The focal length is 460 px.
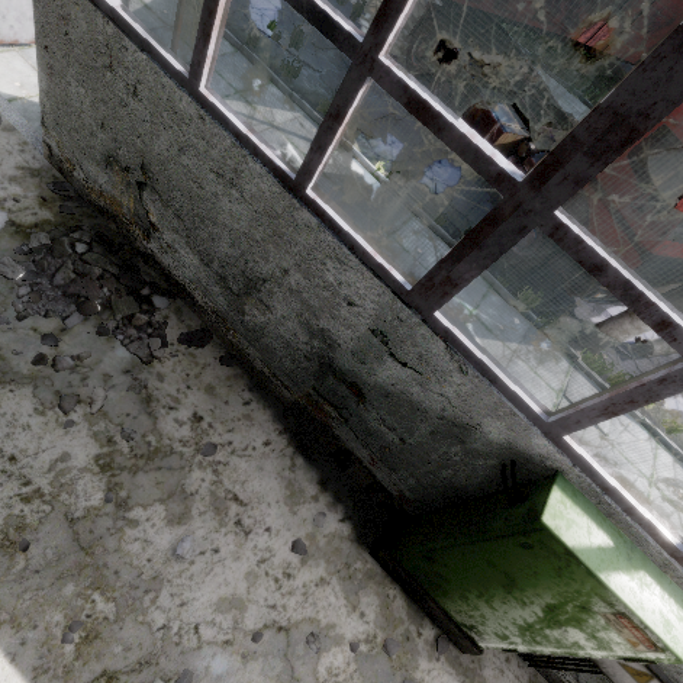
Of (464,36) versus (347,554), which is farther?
(464,36)

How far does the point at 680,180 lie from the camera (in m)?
8.59

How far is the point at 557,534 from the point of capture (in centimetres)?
350

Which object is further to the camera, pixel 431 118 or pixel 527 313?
pixel 527 313

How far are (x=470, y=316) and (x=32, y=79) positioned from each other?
7.97 meters

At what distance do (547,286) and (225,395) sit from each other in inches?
287

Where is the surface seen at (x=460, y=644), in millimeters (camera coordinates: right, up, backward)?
(1237, -3183, -5319)

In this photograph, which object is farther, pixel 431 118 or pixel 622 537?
pixel 622 537

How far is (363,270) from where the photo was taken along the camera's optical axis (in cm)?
377

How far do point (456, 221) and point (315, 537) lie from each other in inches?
265

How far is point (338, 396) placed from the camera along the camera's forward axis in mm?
4966

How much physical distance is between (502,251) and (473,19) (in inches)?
445

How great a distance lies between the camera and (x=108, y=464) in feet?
15.1

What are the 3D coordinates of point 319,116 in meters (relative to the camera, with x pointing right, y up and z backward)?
(-0.45, 4.52, -8.91)

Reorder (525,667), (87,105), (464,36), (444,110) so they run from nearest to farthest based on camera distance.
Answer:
1. (444,110)
2. (87,105)
3. (525,667)
4. (464,36)

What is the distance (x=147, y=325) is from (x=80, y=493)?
6.35ft

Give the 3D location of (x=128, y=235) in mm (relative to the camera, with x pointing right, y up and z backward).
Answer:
(-2724, 1361, -5649)

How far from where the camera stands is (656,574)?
374 cm

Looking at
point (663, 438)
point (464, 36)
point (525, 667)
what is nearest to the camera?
point (525, 667)

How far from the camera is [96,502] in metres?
4.43

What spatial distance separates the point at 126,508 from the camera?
4522 millimetres

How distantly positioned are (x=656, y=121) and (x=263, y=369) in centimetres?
433

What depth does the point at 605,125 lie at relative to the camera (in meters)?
2.36
